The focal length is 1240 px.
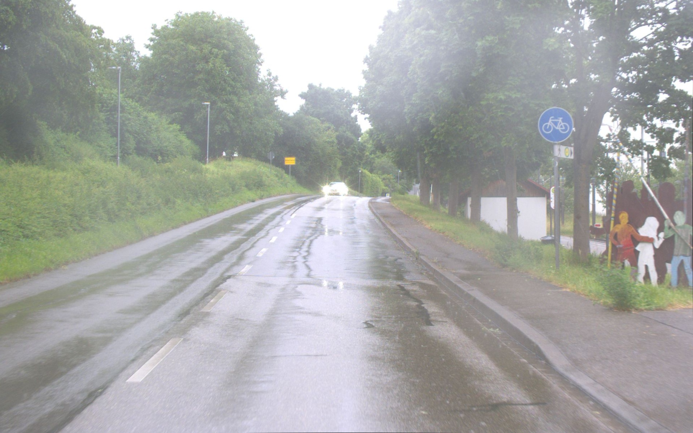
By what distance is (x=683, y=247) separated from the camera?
1998 cm

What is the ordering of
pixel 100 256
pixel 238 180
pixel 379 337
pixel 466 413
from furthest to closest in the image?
pixel 238 180 > pixel 100 256 > pixel 379 337 > pixel 466 413

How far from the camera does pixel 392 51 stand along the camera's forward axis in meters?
56.7

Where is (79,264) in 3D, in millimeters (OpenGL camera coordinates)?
(-5141, -1004, -24039)

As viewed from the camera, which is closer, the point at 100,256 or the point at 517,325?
the point at 517,325

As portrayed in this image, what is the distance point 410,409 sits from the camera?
8.90m

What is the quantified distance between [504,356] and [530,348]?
38cm

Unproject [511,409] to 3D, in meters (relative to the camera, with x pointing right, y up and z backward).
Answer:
(1.21, -1.41, -8.90)

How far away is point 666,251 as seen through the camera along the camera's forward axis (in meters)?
20.0

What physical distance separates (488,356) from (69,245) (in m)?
15.2

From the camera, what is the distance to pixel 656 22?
86.2 ft

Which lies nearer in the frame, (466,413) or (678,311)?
(466,413)

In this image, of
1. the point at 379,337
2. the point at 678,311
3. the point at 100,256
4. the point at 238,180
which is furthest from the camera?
the point at 238,180

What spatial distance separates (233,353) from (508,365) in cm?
261

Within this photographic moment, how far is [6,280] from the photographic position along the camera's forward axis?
18995 mm

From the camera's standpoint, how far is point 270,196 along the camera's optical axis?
79.1 meters

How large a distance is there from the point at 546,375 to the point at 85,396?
3.96 meters

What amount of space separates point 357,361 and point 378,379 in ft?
3.32

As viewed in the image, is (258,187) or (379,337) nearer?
(379,337)

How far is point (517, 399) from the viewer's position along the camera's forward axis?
9477 mm

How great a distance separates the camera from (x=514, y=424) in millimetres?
8434

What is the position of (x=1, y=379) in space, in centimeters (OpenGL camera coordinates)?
(-281, -136, -1015)

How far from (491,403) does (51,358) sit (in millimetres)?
4178
